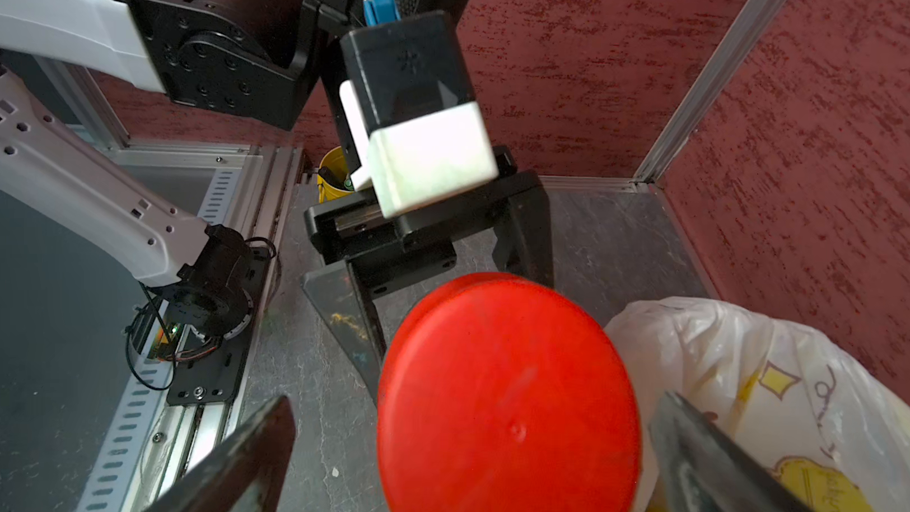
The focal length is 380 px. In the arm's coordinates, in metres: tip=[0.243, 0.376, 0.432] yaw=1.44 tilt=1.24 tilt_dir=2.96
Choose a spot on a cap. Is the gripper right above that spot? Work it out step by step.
Cap: at (510, 419)
Spot straight below the gripper: (471, 421)
Error right in the picture ≈ 0.007 m
Error up in the picture ≈ -0.004 m
Picture right, in the arm's axes = (cos(yaw), sin(yaw)) = (cos(1.44), sin(1.44)) = (0.130, 0.991)
Picture up, in the arm's axes = (-sin(yaw), cos(yaw)) = (-0.991, 0.130)
Move = error right × picture right + error up × picture up = 0.007 × (0.130, 0.991) + (-0.004) × (-0.991, 0.130) = (0.005, 0.006) m
Target = tip + move = (0.243, 0.376) + (0.005, 0.006) = (0.248, 0.382) m
Distance to move = √(0.005² + 0.006²) = 0.008 m
Lined up (within 0.02 m)? 0.008 < 0.02, so yes
